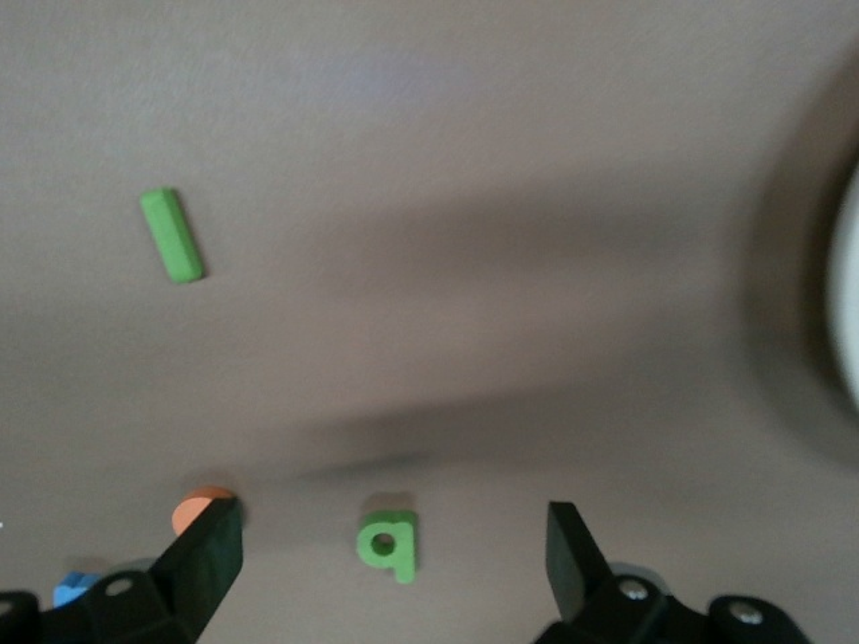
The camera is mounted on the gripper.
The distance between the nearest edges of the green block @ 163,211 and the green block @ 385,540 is 11.5 centimeters.
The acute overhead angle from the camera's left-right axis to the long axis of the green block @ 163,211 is 75°.
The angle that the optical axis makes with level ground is 74°.
